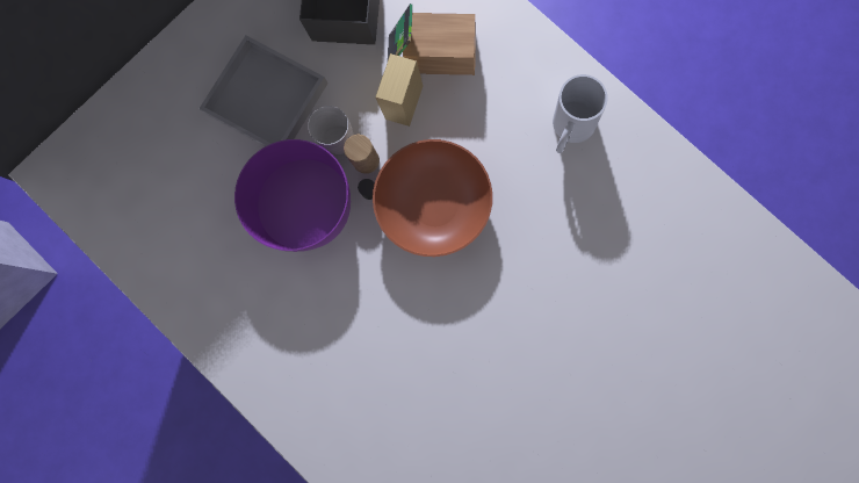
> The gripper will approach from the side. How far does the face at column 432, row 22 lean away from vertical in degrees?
90
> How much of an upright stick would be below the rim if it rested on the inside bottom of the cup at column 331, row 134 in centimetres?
6.7
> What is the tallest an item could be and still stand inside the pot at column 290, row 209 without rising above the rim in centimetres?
6.4
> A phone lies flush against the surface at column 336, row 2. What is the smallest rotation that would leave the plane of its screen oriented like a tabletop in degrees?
0
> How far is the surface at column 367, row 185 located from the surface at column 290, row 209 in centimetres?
12.2
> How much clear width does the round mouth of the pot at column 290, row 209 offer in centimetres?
15.5
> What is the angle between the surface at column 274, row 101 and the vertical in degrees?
90
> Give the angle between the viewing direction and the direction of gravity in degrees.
11
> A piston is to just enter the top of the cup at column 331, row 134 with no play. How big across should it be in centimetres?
5.5
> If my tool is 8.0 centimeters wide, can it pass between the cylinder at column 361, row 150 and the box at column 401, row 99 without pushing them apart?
no
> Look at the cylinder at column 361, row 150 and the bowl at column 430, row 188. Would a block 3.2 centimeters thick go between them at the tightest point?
no
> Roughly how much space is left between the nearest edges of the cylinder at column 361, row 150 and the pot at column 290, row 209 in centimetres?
1.4
